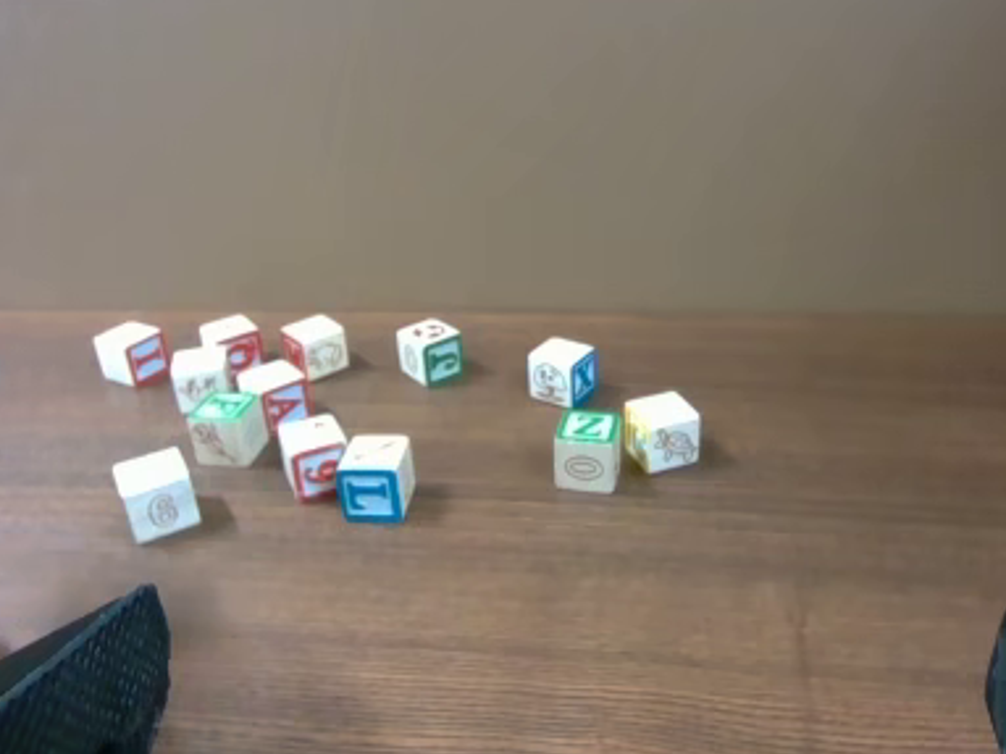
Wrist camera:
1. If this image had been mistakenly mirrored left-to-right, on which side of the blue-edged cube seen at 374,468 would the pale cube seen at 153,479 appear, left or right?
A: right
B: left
A
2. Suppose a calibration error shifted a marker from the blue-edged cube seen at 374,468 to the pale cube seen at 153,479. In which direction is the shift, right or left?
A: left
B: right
A
